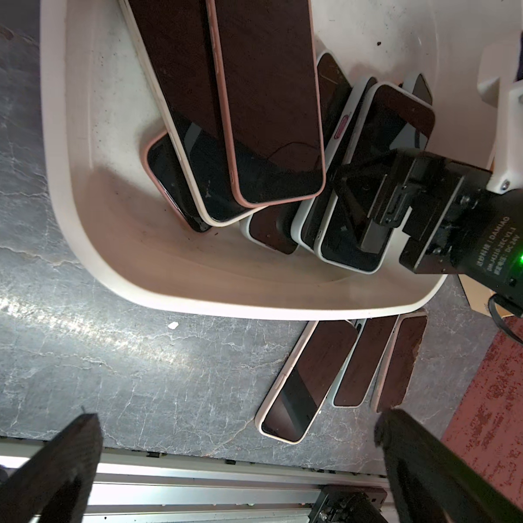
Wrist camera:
From where the picture was taken, the pink phone @ (260, 31) is about 186 mm away.
In the plane perpendicular to the gripper's axis, the tool must move to align with the pink phone @ (260, 31) by 12 mm right and 125 mm up.
